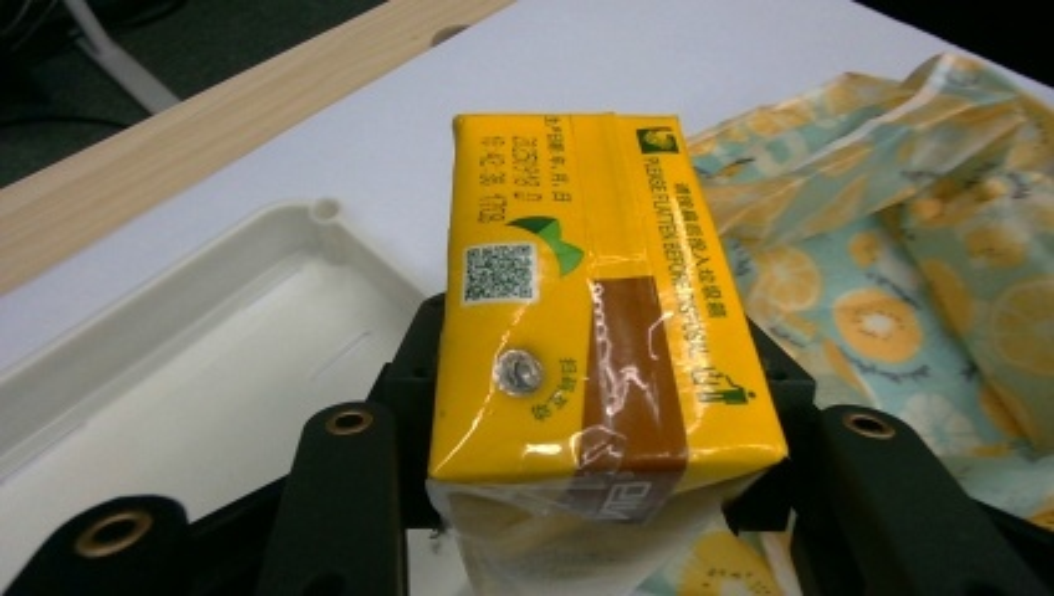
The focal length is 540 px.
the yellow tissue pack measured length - 66 millimetres.
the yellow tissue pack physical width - 41 millimetres.
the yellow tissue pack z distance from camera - 67 millimetres.
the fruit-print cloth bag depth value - 228 millimetres.
